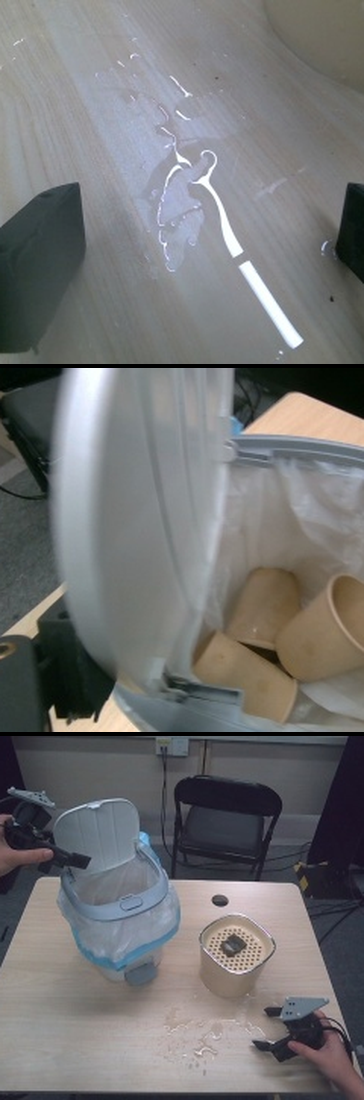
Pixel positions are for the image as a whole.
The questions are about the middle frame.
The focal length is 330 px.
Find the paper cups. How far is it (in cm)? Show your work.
Position in the image: (329, 625)
Endpoints: (317, 598), (344, 673)
Span in the image = sqrt((344 - 317)^2 + (673 - 598)^2) = 80 px
True span: about 6.4 cm
Depth = focal length * true span / span in the image = 330 * 6.4 / 80 = 26.4 cm
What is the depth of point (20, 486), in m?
1.369
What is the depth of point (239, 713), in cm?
13.3
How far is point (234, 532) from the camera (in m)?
0.292
